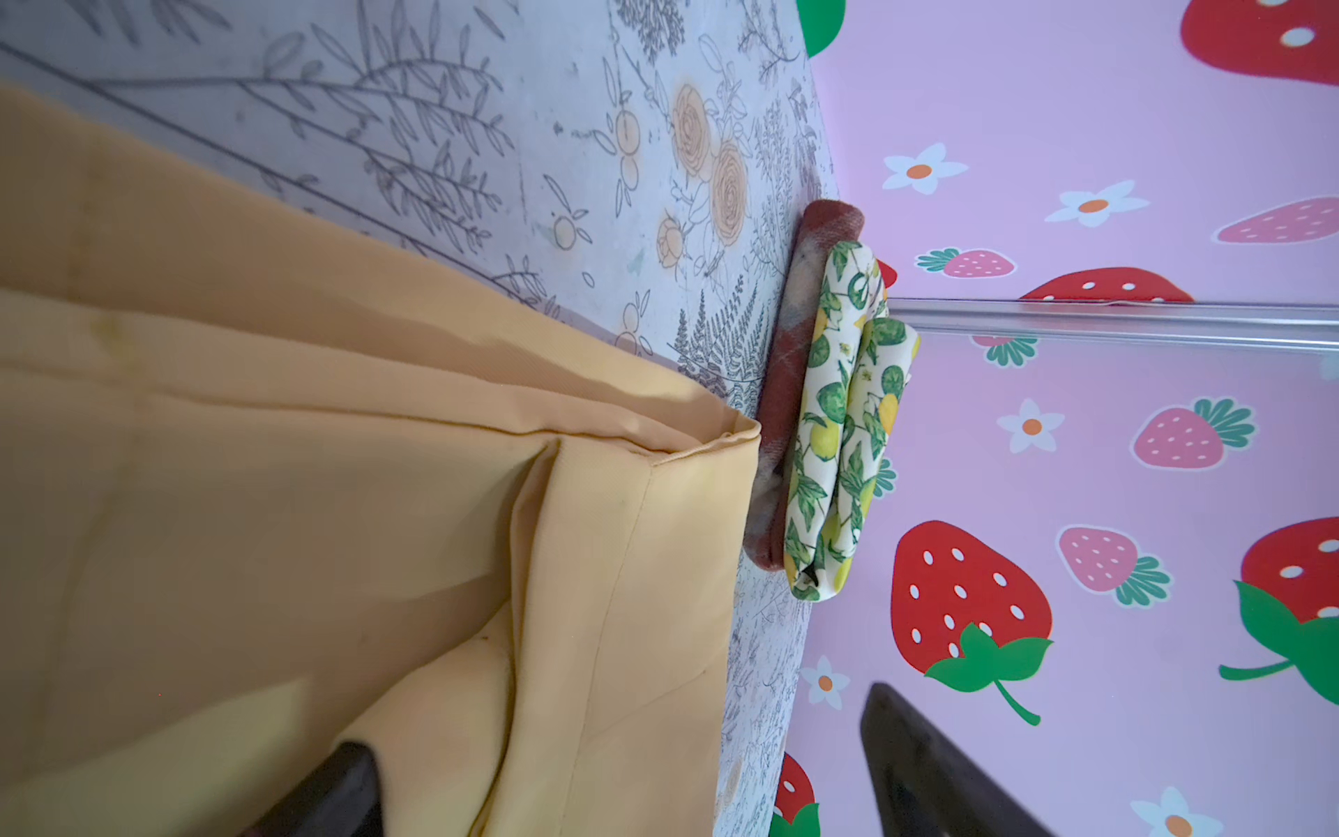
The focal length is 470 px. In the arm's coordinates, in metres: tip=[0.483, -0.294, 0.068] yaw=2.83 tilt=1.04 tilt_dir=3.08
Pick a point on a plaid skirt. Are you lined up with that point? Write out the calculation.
Plaid skirt: at (787, 391)
Where the gripper would land if it went straight down: (512, 646)
Gap right in the picture ≈ 0.212 m
Gap up in the picture ≈ 0.029 m
Picture right, in the arm's axes = (cos(yaw), sin(yaw)) = (cos(2.83), sin(2.83)) = (-0.952, 0.307)
Picture up, in the arm's axes = (-sin(yaw), cos(yaw)) = (-0.307, -0.952)
Move = gap right × picture right + gap up × picture up = 0.212 × (-0.952, 0.307) + 0.029 × (-0.307, -0.952) = (-0.211, 0.037) m
Goal = tip + move = (0.483, -0.294) + (-0.211, 0.037) = (0.272, -0.257) m
Distance to move = √((-0.211)² + 0.037²) = 0.214 m
Lined up (within 0.02 m)? 0.214 ≥ 0.02, so no
